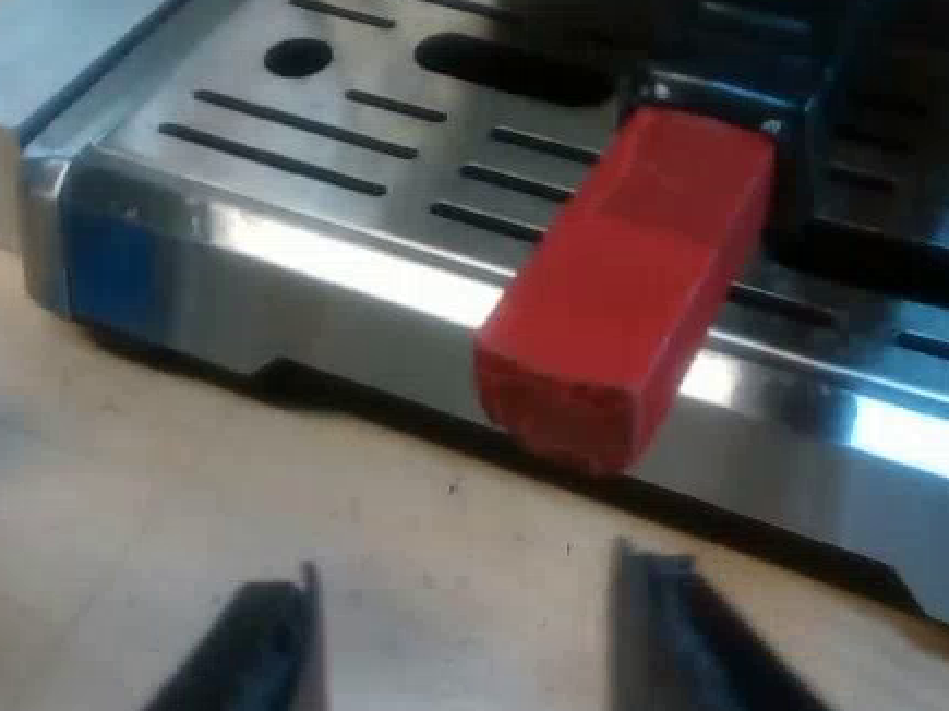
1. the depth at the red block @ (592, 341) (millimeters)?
It's about 164 mm away.
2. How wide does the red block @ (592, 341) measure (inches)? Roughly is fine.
About 1 in, judging by the image.
